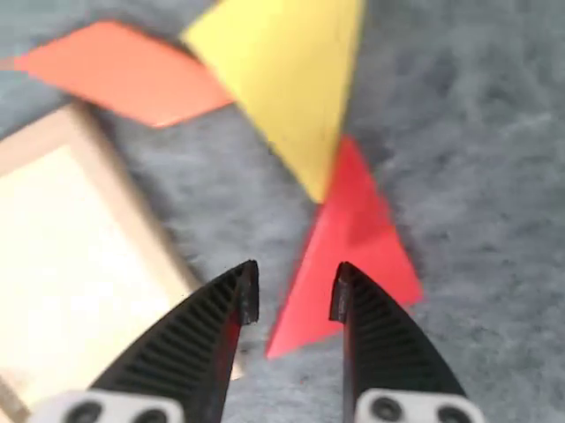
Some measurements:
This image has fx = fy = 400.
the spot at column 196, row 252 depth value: 165 mm
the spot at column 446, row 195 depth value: 146 mm
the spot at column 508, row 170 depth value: 141 mm
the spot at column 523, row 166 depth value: 140 mm
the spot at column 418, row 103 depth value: 136 mm
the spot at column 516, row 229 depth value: 148 mm
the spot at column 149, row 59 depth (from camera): 132 mm
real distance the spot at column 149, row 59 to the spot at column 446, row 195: 113 mm
